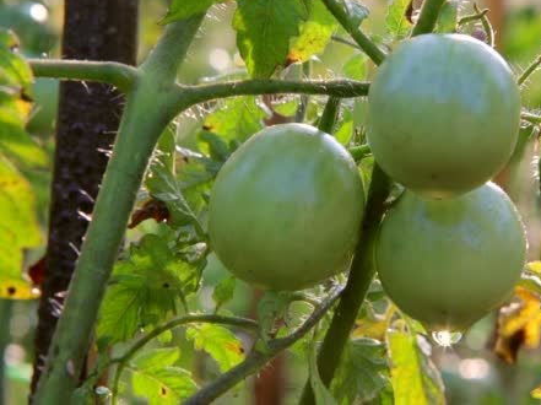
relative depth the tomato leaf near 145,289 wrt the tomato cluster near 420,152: 9.8 cm
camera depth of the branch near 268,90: 65.7 cm
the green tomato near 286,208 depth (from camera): 63.6 cm
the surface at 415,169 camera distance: 61.0 cm
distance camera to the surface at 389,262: 64.6 cm
